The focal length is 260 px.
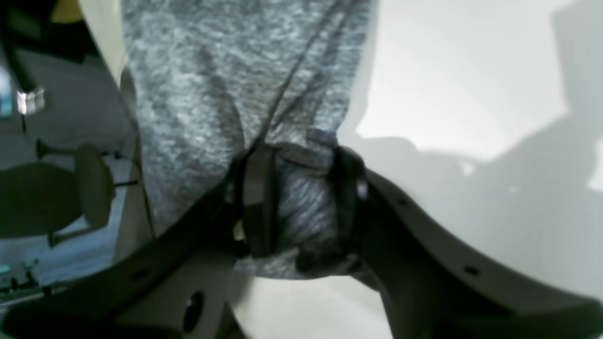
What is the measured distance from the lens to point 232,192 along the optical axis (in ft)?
0.276

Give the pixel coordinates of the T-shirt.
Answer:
(226, 84)

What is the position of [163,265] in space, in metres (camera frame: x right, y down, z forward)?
(-0.031, 0.021, 0.056)

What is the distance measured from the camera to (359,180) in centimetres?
8.4

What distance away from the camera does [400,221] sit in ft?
0.223

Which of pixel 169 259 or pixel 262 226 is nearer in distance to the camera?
pixel 169 259

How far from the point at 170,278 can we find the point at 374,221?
58 millimetres

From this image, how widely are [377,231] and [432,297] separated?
0.97 inches

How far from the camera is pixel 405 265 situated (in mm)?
66

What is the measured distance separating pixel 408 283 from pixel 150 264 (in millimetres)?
62

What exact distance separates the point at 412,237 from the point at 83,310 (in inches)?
2.66

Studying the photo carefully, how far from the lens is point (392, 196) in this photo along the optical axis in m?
0.078

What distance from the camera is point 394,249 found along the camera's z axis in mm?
71

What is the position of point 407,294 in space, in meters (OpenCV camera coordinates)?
(0.027, 0.032, 0.067)

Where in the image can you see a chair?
(70,197)

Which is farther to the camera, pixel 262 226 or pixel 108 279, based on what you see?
pixel 262 226

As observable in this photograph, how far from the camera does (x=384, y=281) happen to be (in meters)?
0.076

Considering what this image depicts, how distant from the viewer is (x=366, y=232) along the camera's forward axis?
0.086 m

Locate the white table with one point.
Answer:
(471, 84)
